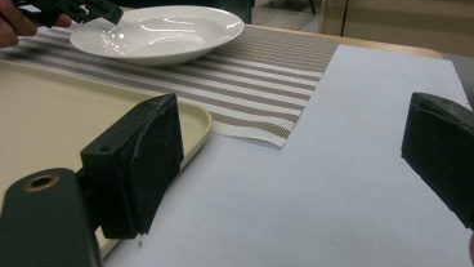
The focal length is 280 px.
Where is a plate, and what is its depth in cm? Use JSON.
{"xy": [157, 31], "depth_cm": 42.4}
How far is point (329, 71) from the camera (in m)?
0.347
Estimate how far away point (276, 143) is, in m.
0.229
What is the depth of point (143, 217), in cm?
7.4
